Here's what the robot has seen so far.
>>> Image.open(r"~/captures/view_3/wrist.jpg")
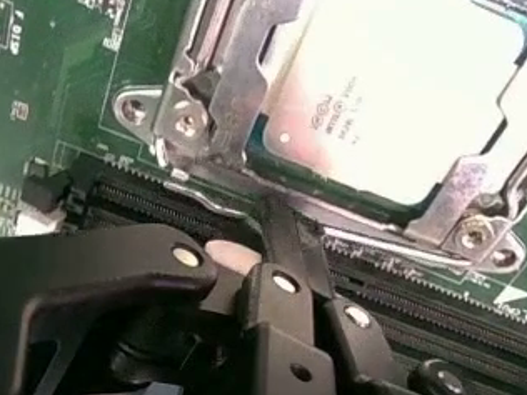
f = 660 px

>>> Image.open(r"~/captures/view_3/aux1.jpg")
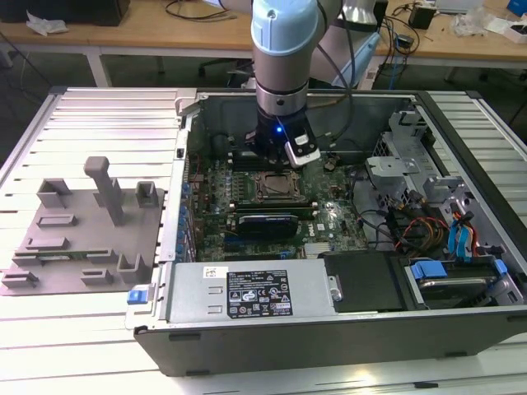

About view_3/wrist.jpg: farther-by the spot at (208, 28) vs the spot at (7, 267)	5.0 centimeters.
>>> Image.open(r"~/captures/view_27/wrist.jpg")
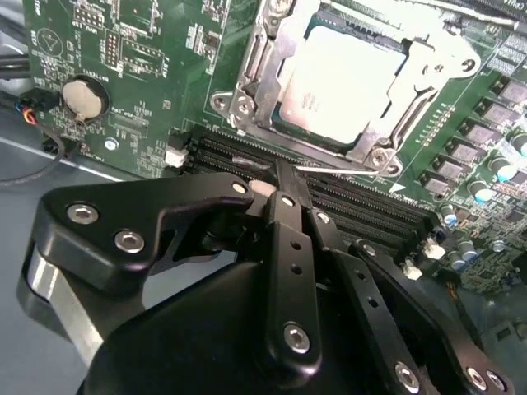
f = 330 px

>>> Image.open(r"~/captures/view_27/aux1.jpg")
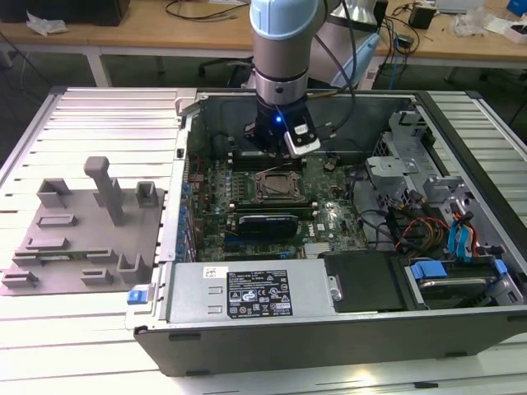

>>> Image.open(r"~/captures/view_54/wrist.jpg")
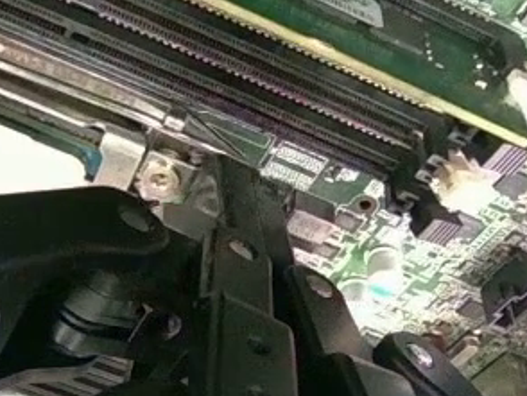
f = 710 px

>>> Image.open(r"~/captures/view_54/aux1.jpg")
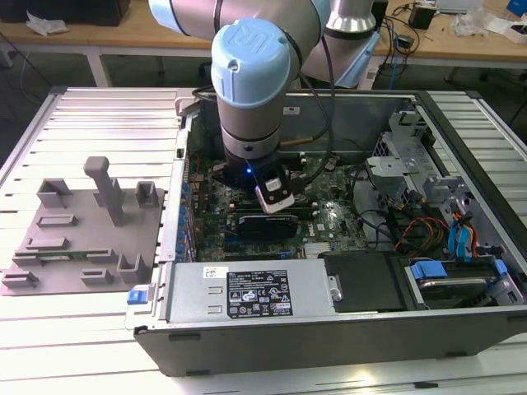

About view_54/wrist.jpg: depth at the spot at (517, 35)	13.6 centimeters.
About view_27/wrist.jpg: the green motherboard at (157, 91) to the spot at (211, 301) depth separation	9.2 centimeters.
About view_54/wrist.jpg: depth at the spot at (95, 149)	15.4 centimeters.
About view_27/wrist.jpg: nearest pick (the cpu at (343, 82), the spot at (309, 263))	The spot at (309, 263).
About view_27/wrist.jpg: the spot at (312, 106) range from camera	14.9 centimeters.
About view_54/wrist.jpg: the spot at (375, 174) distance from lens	15.3 centimeters.
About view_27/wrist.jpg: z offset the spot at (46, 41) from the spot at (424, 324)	6.3 centimeters.
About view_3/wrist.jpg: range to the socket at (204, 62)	13.9 centimeters.
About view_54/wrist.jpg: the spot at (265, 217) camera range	13.9 centimeters.
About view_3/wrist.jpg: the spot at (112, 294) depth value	9.4 centimeters.
